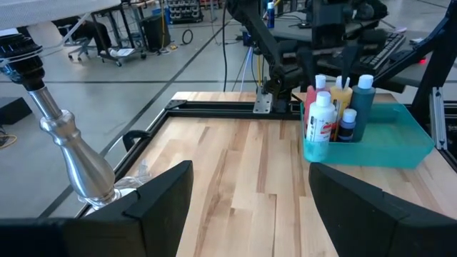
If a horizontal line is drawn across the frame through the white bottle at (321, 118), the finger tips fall below it.
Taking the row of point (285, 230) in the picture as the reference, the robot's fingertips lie above it.
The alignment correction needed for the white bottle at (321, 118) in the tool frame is 17.2 cm to the right and 8.1 cm down.
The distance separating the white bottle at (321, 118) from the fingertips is 39.9 cm.
